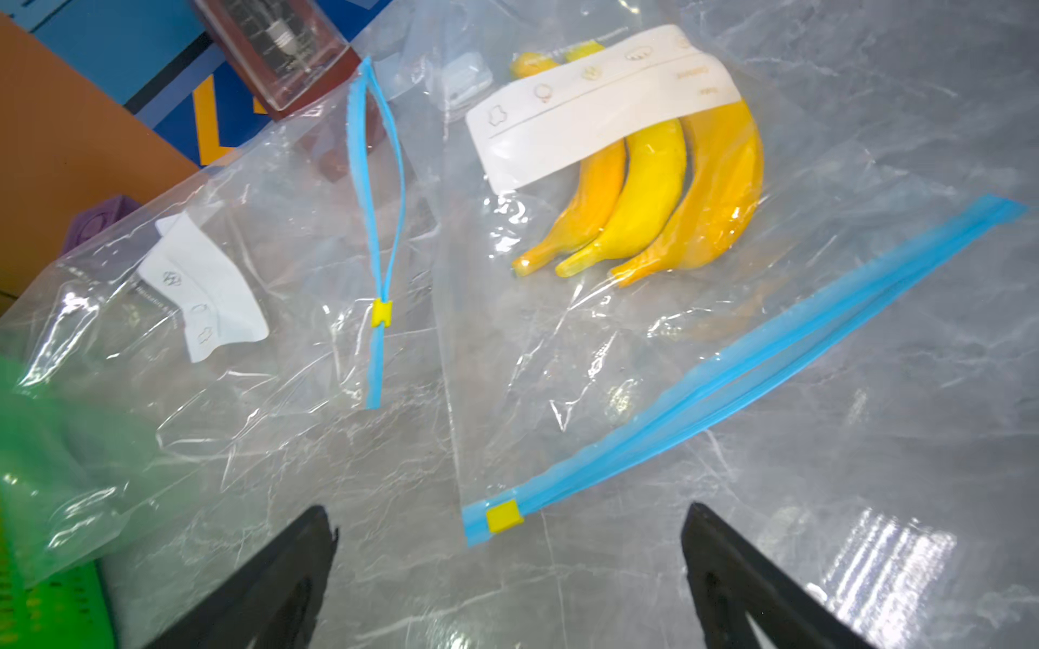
**distance from camera to the bag located at (185, 343)?**
0.254 metres.

**From the camera, how far is the white label located at (560, 113)?**
0.187 metres.

**Tell me the actual length of the white label located at (560, 113).**
0.138 metres.

